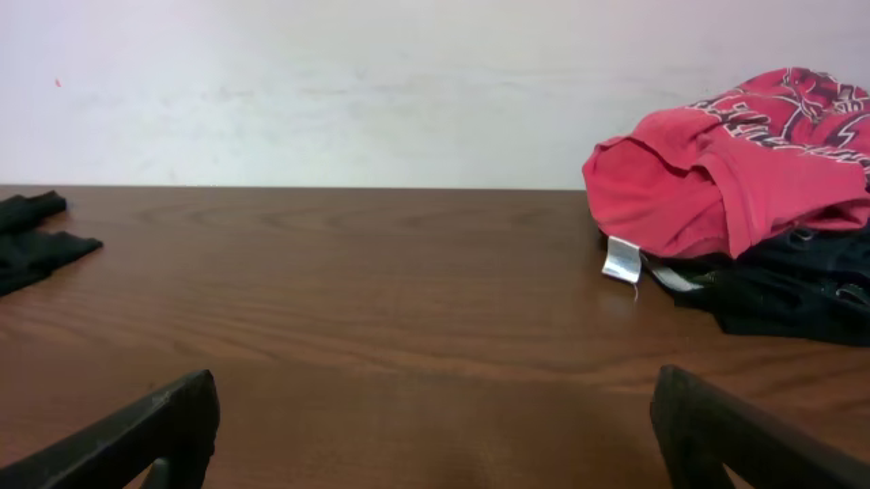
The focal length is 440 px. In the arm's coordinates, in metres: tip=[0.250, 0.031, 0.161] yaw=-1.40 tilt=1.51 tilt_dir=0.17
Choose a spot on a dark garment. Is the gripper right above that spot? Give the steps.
Dark garment: pixel (797, 294)
Where the gripper would land: below the picture
Error right in the picture ≈ 0.254 m
Error up in the picture ≈ 0.196 m
Picture right, in the arm's axes = (cos(yaw), sin(yaw)) = (cos(-1.40), sin(-1.40)) = (0.170, -0.985)
Picture up, in the arm's axes = (-sin(yaw), cos(yaw)) = (0.985, 0.170)
Move = error right · picture right + error up · picture up = 0.254 · (0.170, -0.985) + 0.196 · (0.985, 0.170) = (0.236, -0.217) m
Target = tip + move = (0.250, 0.031) + (0.236, -0.217) = (0.486, -0.186) m
Distance to move = √(0.236² + (-0.217)²) = 0.321 m
Lined up (within 0.02 m)? 0.321 ≥ 0.02, so no
